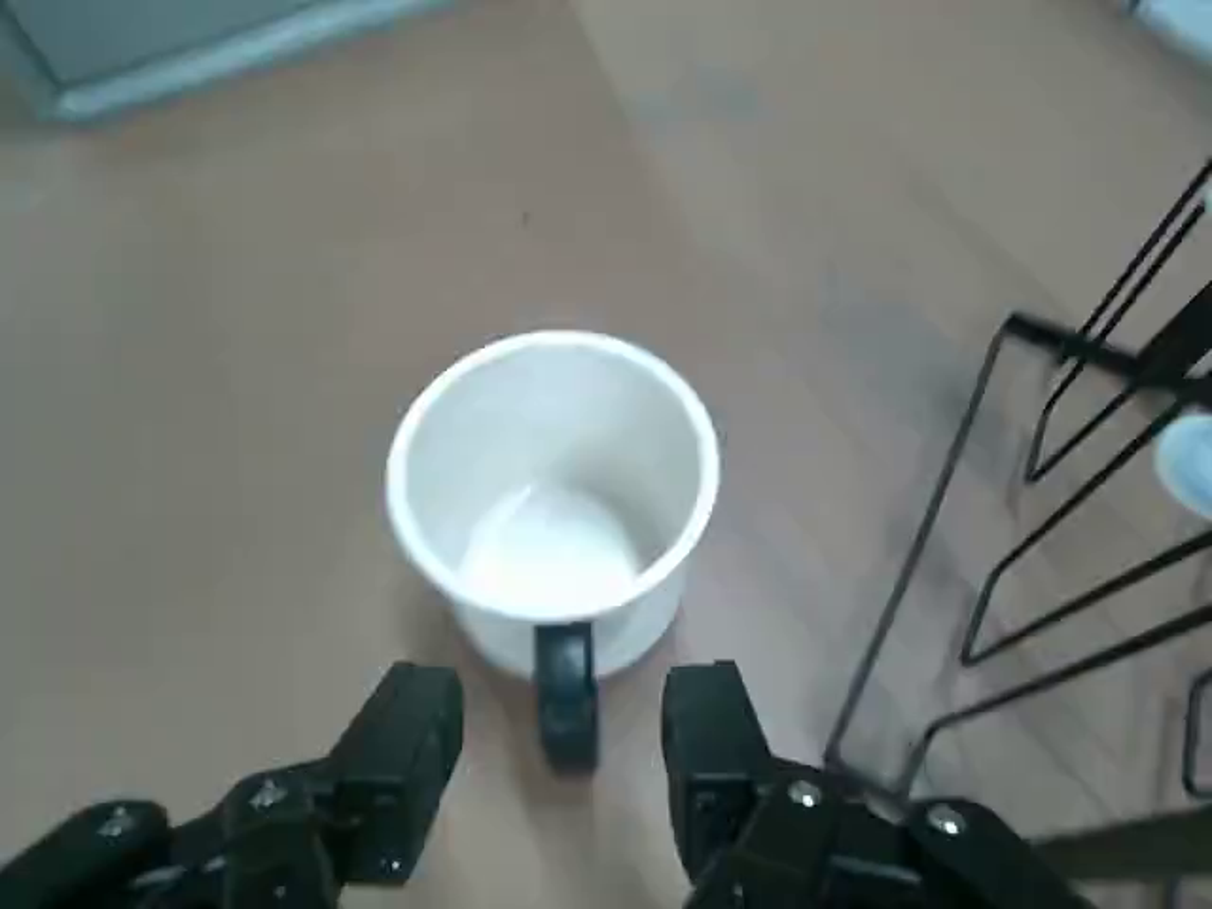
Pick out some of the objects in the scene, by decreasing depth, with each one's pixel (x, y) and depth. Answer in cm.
black wire rack: [1167, 364], 31.5 cm
white mug: [557, 489], 29.6 cm

